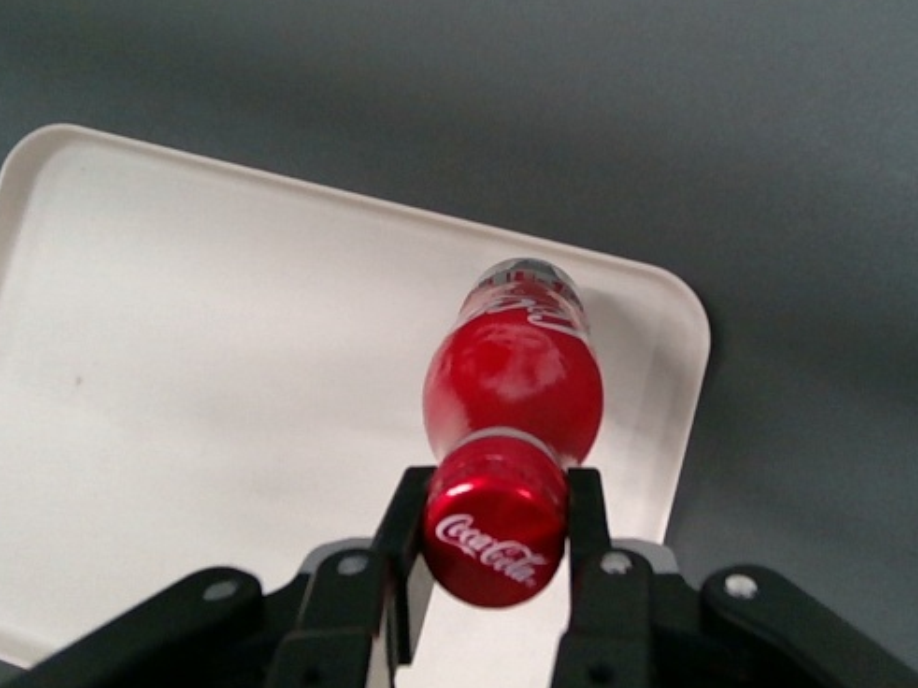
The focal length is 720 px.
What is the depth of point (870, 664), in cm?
8.4
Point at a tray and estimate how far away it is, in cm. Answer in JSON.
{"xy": [195, 339], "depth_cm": 37.2}
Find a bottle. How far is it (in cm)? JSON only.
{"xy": [515, 389], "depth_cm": 18.0}
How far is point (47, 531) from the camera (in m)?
0.37
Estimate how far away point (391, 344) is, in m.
0.36
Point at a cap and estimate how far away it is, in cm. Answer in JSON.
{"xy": [494, 522], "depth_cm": 12.7}
